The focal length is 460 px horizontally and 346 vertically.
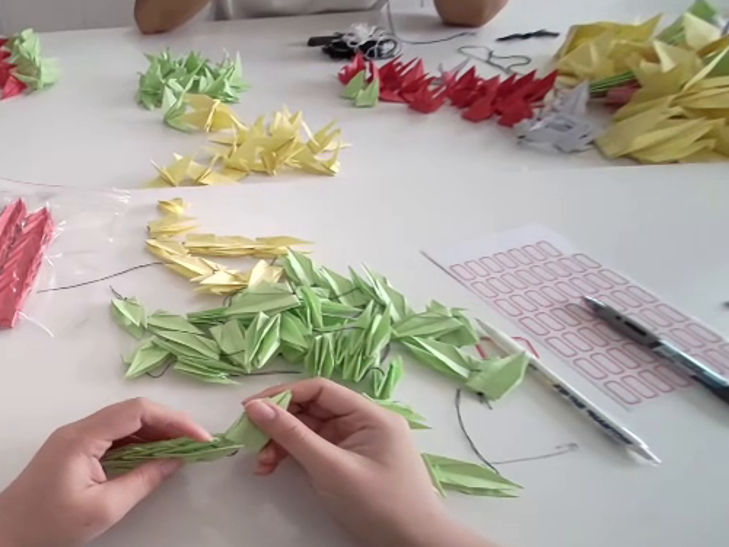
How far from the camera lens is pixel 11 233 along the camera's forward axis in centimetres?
34.0

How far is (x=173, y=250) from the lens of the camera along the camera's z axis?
0.388 metres

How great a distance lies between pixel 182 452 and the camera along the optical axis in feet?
0.770

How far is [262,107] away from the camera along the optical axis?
64.9 cm

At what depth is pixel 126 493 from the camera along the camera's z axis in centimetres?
19.5

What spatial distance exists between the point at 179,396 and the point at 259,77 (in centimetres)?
64.3

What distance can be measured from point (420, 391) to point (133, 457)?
20.9 cm

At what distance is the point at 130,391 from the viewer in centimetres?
29.1

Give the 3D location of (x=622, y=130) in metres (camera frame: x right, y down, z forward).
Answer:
(0.225, -0.183, 0.703)

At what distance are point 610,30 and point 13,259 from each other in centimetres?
81.7

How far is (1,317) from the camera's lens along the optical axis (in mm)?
281

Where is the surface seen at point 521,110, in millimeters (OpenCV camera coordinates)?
(145, -232, 714)

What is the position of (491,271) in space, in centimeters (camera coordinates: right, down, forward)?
(9.2, 0.2, 49.3)

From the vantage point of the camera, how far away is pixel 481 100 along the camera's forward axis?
2.374 feet

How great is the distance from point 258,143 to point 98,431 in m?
0.435

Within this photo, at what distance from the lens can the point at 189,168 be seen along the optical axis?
1.595 feet

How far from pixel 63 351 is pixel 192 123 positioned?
437 mm
